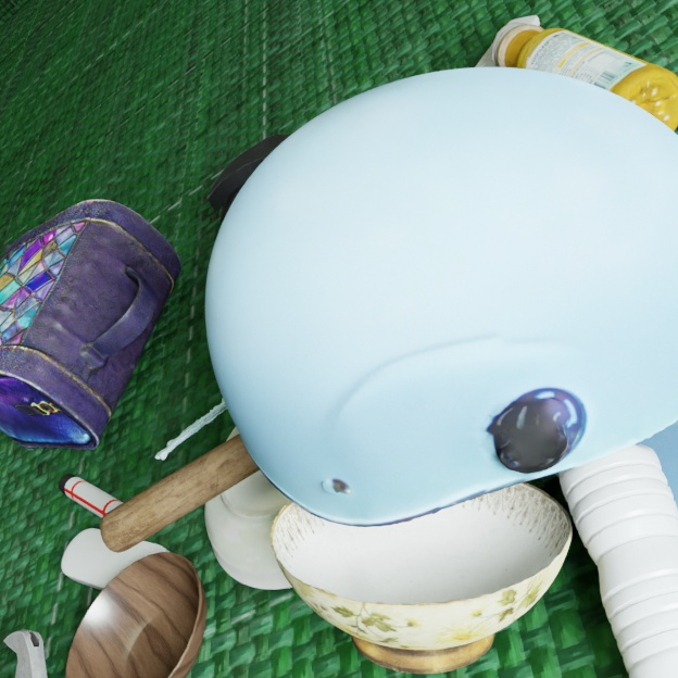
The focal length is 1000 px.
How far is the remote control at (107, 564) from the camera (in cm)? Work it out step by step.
Edges: (81, 530), (165, 551)
Actual span parallel to the image plane: about 6.5 cm
Span in the image = sqrt((165 - 81)^2 + (551 - 530)^2) = 87 px
Distance from the camera = focal length * actual span / span in the image = 1000 * 6.5 / 87 = 74.7 cm
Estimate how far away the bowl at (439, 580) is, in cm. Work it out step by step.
Edges: (274, 555), (573, 530)
Actual span parallel to the image plane: about 14.8 cm
Span in the image = sqrt((573 - 274)^2 + (555 - 530)^2) = 300 px
Distance from the camera = focal length * actual span / span in the image = 1000 * 14.8 / 300 = 49.3 cm
